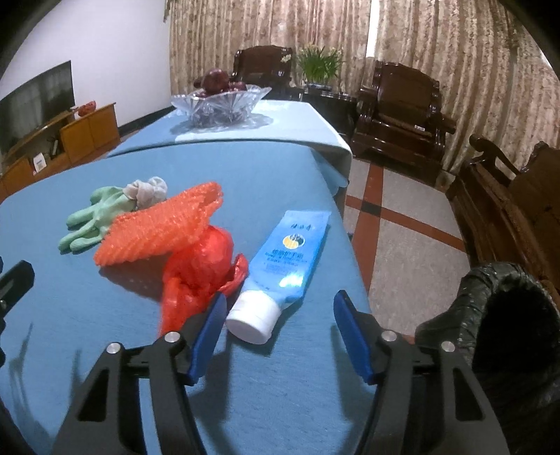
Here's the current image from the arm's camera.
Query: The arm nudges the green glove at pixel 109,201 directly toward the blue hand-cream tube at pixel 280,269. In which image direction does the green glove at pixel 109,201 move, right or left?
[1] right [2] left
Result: 1
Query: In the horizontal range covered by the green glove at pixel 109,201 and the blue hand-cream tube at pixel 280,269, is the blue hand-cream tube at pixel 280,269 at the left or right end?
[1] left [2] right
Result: 2
